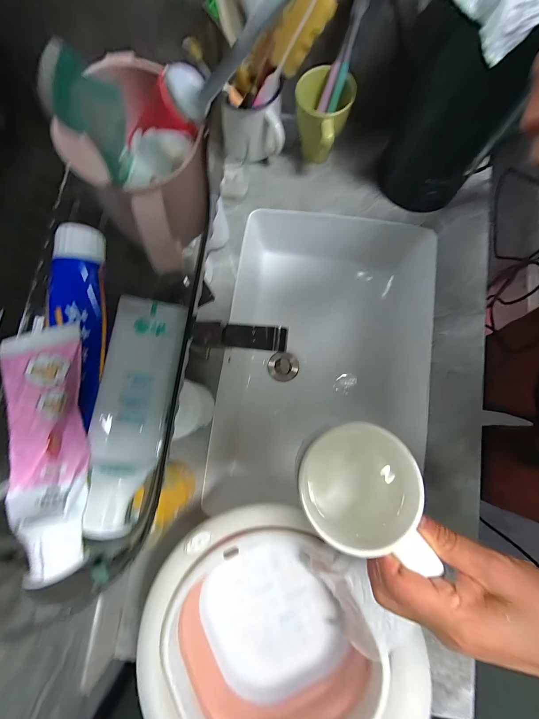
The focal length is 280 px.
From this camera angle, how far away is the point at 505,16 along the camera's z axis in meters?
0.253

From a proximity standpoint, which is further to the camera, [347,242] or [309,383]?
[309,383]

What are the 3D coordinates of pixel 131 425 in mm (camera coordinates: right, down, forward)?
(-82, 39, 168)

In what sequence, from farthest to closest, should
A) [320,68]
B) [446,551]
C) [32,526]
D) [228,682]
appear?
[320,68]
[228,682]
[446,551]
[32,526]

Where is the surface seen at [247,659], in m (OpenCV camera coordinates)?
(-0.029, 0.392, 0.371)

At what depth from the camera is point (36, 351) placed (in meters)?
0.159

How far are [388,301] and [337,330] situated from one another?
0.361 feet

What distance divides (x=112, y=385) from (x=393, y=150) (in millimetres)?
562

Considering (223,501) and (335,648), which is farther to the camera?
(223,501)

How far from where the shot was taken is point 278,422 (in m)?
0.549

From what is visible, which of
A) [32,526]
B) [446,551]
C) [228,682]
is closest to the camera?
[32,526]

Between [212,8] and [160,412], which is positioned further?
[212,8]

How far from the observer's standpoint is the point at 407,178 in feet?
1.664

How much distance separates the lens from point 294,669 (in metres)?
0.367

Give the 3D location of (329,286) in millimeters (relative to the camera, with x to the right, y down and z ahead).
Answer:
(118, -142, 552)

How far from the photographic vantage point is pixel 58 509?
14.4 centimetres

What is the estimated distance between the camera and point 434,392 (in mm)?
451

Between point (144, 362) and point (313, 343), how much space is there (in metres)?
0.433

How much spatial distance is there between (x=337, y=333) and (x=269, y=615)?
46.5 cm

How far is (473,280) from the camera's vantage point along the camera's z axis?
47.5 centimetres

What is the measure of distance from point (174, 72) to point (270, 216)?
38.8cm

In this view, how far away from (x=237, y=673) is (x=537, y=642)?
0.375 metres

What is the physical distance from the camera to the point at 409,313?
1.787 ft
